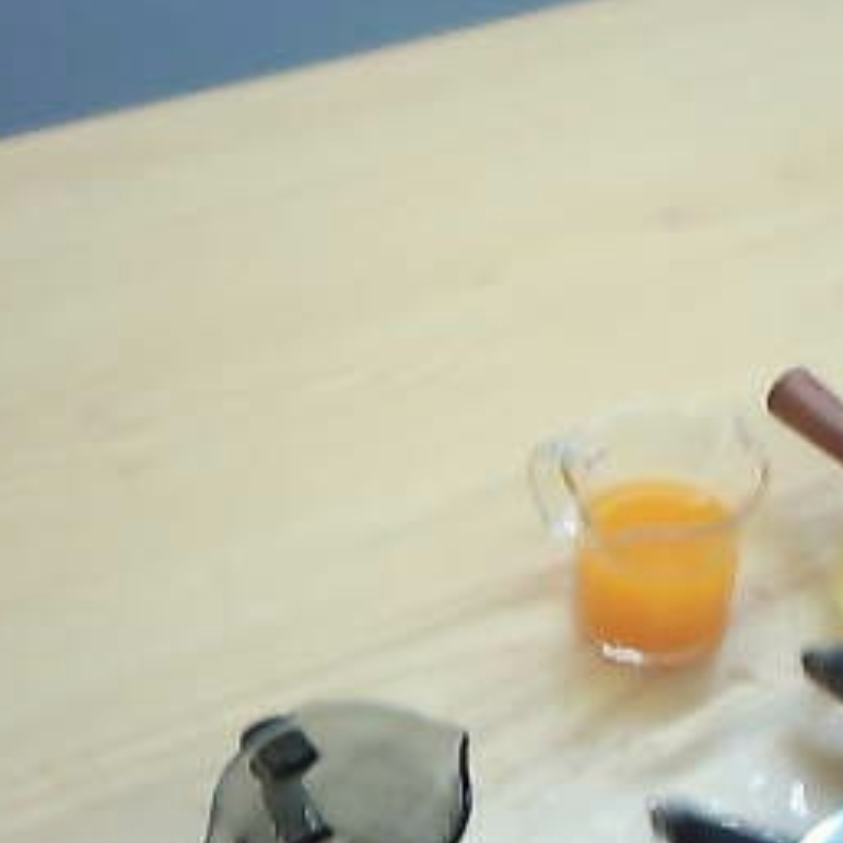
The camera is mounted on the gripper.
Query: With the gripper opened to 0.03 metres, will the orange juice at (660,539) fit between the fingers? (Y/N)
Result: N
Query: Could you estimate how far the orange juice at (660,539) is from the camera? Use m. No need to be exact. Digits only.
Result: 0.43
